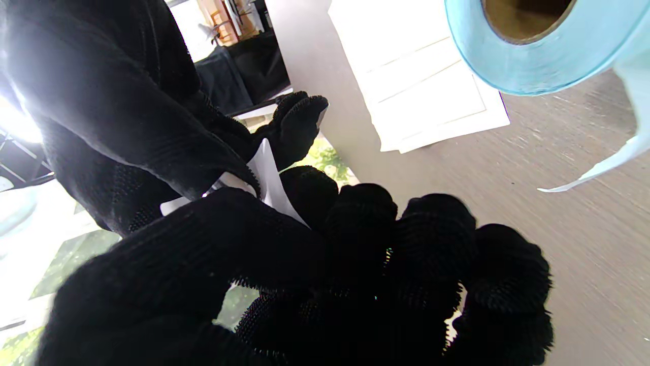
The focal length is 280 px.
What's the range from the camera to the spot at (x=490, y=51)? Report lengths in m. Just the number.

0.122

Would the spot at (x=578, y=107) be more than 0.075 metres from the camera in this shot?

yes

Quick one: depth of the spot at (x=500, y=69)? Report lengths in m. Just the number.

0.122

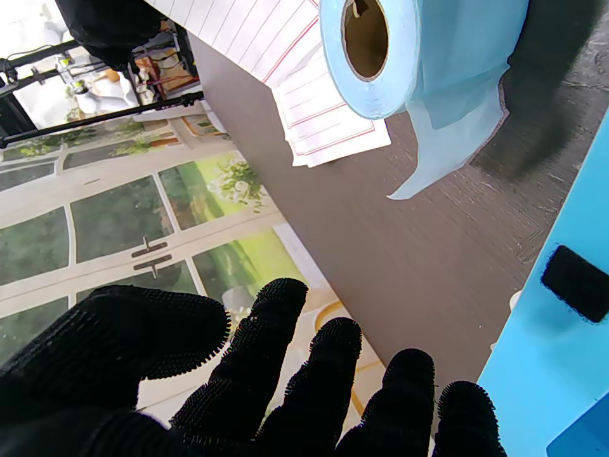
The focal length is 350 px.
What's the range from the camera to the roll seen at (x=403, y=58)? Report lengths in m. Just the number.

0.168

Would the spot at (x=221, y=298) be more than 0.2 metres from the camera in this shot?

yes

Quick one: depth of the spot at (x=196, y=207)? Report lengths in m. Just the number.

0.737

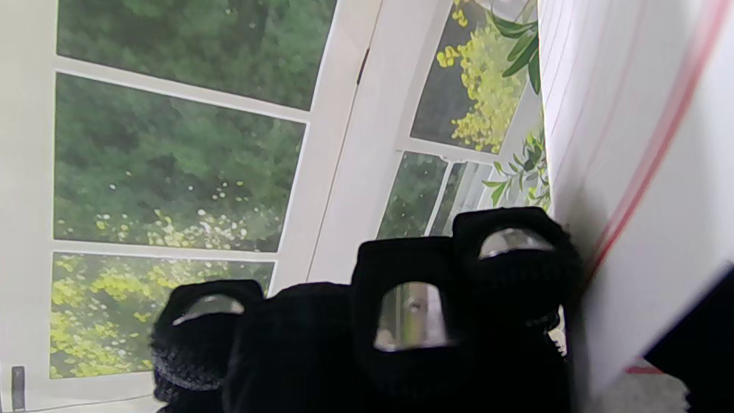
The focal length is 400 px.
What's the range from the camera to the spot at (x=52, y=11)? Report lengths in m. Just the number.

0.323

Would the spot at (x=380, y=308) be more than 0.061 metres from the camera in this shot?

yes

Quick one: depth of the spot at (x=310, y=305)? Report lengths in m. Just the number.

0.086

